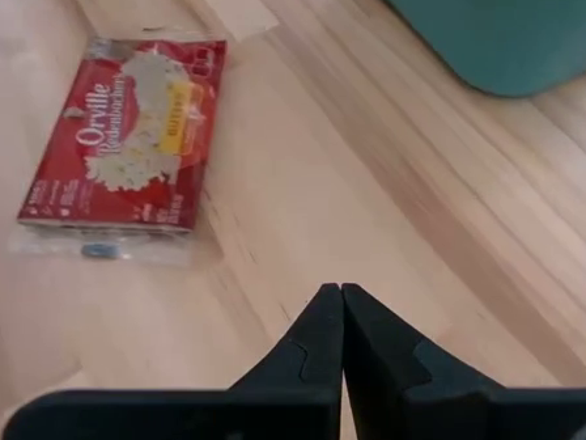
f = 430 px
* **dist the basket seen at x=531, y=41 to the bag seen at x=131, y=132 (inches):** 10.4
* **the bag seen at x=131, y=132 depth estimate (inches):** 11.0
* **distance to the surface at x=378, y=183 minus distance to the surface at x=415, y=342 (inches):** 8.1
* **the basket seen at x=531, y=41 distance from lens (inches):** 10.4
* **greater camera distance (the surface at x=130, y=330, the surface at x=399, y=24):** surface at x=399, y=24
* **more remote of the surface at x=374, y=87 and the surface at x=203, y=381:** surface at x=374, y=87
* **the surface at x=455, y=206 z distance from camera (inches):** 10.6
